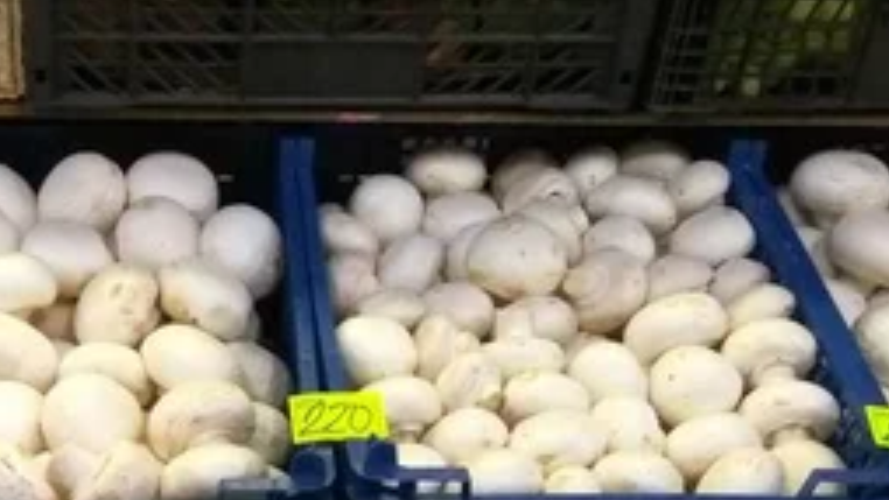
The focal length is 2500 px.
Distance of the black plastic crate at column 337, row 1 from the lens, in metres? ~1.501 metres
